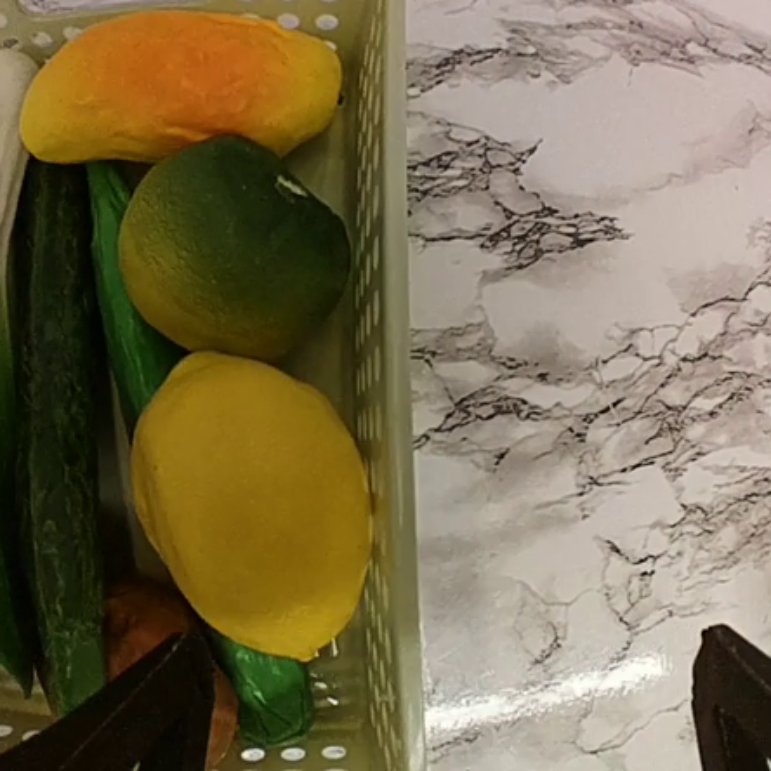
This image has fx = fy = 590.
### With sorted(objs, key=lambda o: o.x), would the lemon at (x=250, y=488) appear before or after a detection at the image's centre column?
Before.

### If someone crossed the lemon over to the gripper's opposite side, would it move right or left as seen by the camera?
Right.

